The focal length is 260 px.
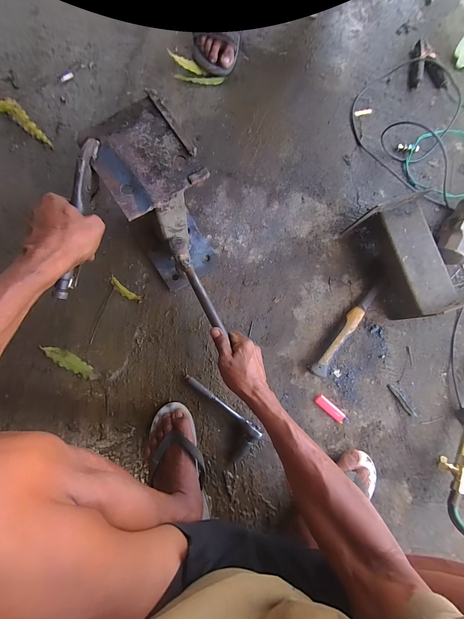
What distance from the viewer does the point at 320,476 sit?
0.328 m

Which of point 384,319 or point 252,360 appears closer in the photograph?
point 252,360

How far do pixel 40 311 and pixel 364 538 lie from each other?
64.1cm

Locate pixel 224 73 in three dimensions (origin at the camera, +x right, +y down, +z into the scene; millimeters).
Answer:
(-18, -568, 623)

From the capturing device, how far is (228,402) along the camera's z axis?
1.782 ft

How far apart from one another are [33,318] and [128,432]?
0.300m

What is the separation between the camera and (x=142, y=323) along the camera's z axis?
1.807ft

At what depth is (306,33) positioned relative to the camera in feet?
2.162

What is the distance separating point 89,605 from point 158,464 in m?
0.277

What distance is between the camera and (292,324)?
57.8 centimetres

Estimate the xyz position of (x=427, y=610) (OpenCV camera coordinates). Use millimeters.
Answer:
(164, 252, 216)

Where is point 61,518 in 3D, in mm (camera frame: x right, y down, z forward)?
(-125, 153, 189)

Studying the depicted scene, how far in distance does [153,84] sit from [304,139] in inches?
15.11

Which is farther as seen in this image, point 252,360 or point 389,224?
point 389,224

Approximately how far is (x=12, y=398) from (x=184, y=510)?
393 millimetres

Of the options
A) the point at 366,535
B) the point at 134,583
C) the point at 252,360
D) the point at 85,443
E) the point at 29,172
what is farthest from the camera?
the point at 29,172

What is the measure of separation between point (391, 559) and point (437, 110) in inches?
36.77

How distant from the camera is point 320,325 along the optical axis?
1.904 ft

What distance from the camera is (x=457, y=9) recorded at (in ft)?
2.256

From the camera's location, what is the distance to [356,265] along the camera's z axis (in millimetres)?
608

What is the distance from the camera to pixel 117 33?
2.006 ft

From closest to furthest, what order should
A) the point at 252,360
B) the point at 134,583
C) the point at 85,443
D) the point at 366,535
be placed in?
1. the point at 134,583
2. the point at 366,535
3. the point at 252,360
4. the point at 85,443

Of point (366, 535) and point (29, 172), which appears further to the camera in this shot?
point (29, 172)
